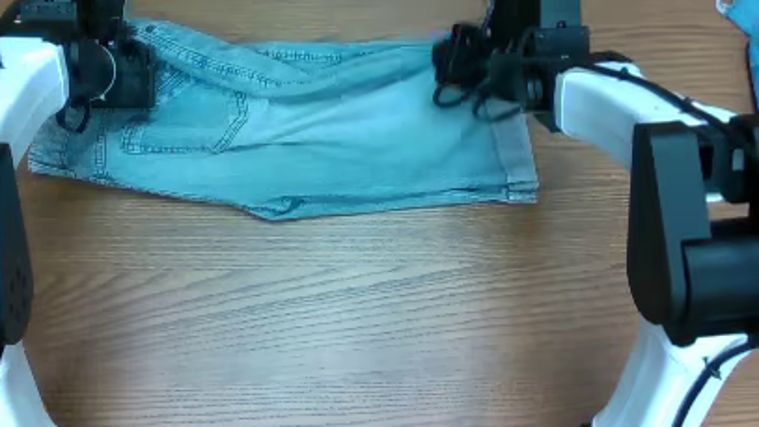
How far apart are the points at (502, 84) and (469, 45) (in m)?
0.06
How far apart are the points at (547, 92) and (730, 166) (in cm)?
20.3
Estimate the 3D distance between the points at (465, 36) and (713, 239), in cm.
40.4
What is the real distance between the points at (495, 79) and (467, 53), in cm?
4.5
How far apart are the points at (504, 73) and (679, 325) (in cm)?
37.5
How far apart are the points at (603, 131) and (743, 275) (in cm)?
16.8
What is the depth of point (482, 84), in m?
0.88
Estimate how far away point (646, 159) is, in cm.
52.2
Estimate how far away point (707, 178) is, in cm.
55.0
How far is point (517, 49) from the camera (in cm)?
82.9
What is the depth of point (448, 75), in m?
0.88
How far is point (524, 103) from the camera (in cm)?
74.0
